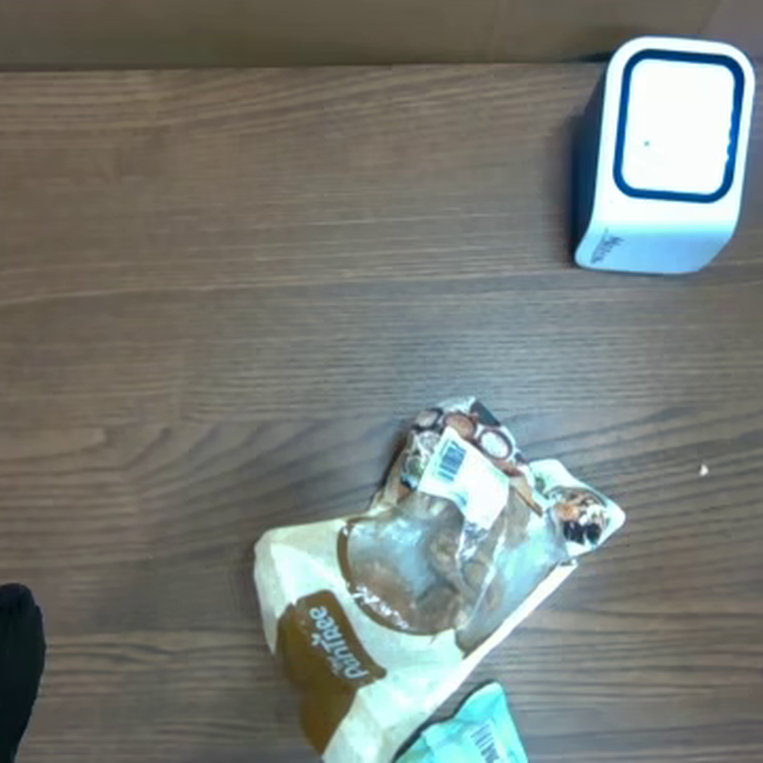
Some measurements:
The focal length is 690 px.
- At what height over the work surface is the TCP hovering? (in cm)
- 33.4cm
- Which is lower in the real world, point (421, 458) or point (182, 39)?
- point (182, 39)
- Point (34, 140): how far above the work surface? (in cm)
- 0.0cm
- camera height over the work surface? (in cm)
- 43.4cm
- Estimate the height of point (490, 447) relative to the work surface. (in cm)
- 3.9cm
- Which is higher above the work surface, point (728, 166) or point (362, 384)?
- point (728, 166)
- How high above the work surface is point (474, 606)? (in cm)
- 1.8cm
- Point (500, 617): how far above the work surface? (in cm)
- 1.9cm
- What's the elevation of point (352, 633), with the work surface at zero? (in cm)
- 4.6cm
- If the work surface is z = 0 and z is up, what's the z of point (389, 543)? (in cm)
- 3.8cm
